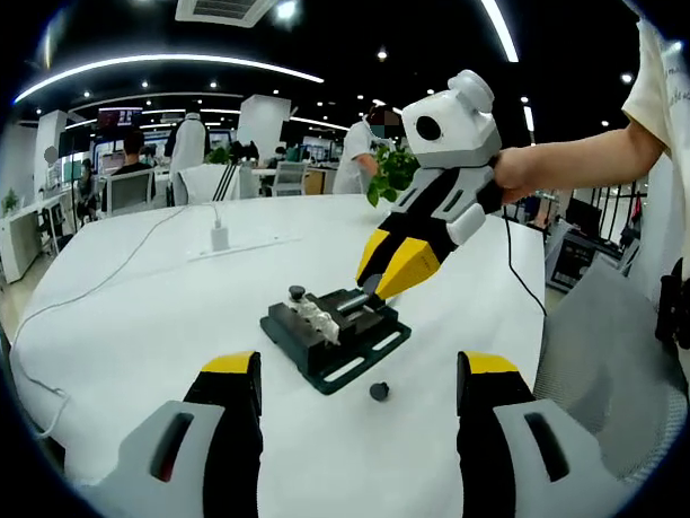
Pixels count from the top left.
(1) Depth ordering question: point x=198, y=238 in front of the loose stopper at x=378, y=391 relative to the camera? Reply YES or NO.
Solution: NO.
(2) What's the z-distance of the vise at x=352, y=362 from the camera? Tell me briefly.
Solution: About 9.6 inches.
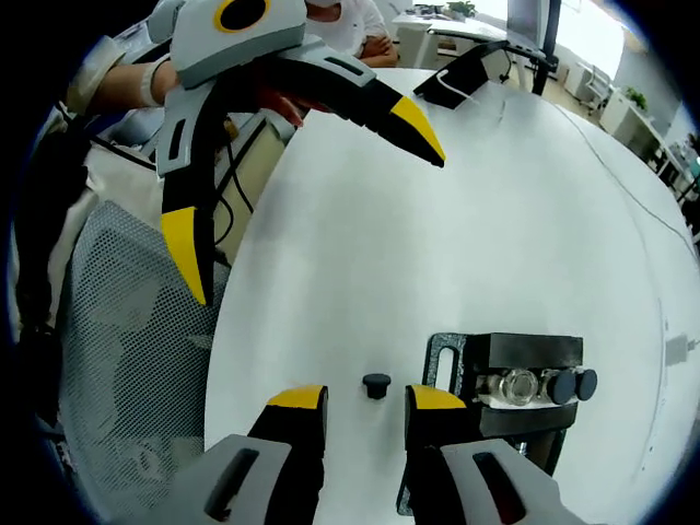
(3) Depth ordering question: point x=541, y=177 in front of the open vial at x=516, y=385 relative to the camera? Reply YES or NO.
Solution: NO.
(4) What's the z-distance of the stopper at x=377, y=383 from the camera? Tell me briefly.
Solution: About 5.4 inches.
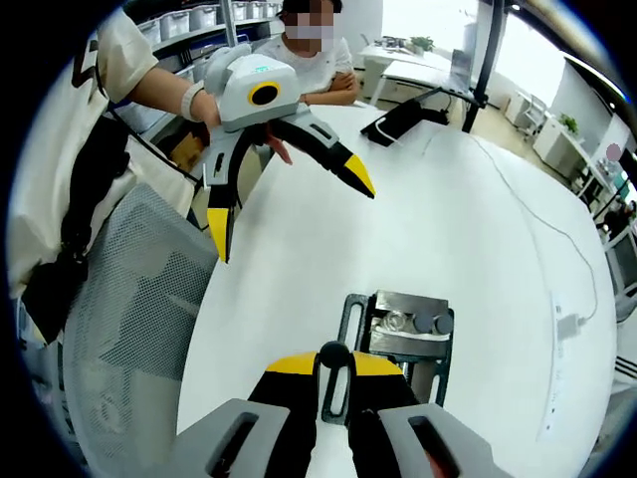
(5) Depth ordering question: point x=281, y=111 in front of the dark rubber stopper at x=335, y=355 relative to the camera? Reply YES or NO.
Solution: NO.
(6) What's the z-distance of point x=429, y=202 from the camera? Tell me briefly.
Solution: About 12.2 inches.
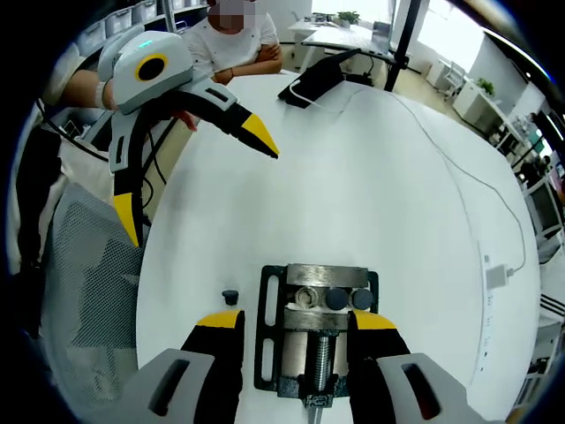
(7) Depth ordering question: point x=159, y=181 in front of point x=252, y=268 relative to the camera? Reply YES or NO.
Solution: NO.
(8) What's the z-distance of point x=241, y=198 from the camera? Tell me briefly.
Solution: About 9.6 inches.
